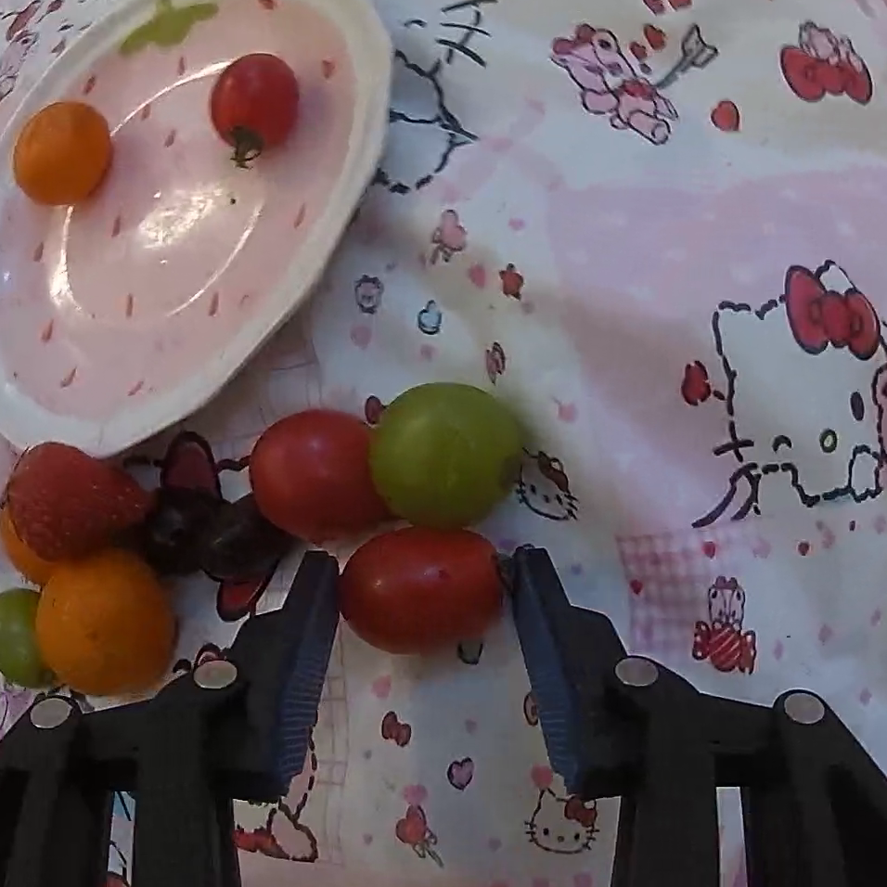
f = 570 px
Question: To spot the orange at column 107, row 622 near the end of an edge-to-edge sweep of the photo, should the sweep begin at the right or left edge?
A: left
B: right
Answer: B

Question: Suppose a tracker confused the two and placed the orange at column 107, row 622 at the green grape at column 445, row 469's location. In the image, is its error toward the right or left?
A: right
B: left
Answer: A

Question: Moving the center of a region of interest from the strawberry at column 70, row 501 over to the green grape at column 445, row 469, is the horizontal move to the left or right?
A: right
B: left
Answer: A

Question: Which way should the strawberry at column 70, row 501 be pushed to move it toward the nearest side edge of the photo, right or left?
A: right
B: left
Answer: B

